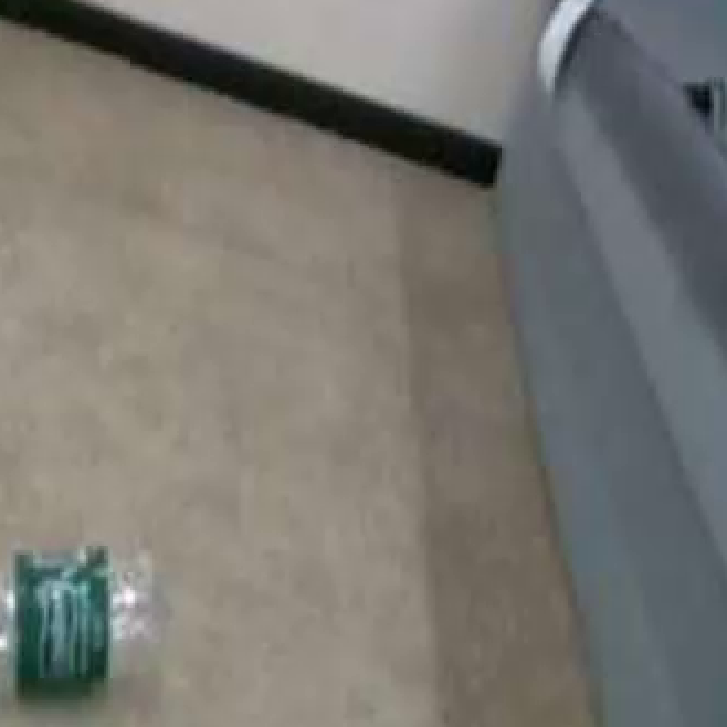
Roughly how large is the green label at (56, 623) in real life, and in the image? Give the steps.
True span ≈ 5.2 cm
Edge pixels: (17, 624), (110, 622)
Span in the image = sqrt((110 - 17)^2 + (624 - 622)^2) = 93 px
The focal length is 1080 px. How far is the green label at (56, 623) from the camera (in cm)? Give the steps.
Distance = focal length * true span / span in the image = 1080 * 5.2 / 93 = 60.4 cm
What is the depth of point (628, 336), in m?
0.77
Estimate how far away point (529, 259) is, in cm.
110.0
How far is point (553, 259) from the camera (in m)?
1.00
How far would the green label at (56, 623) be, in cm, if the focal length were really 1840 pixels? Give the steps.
Distance = focal length * true span / span in the image = 1840 * 5.2 / 93 = 102.9 cm
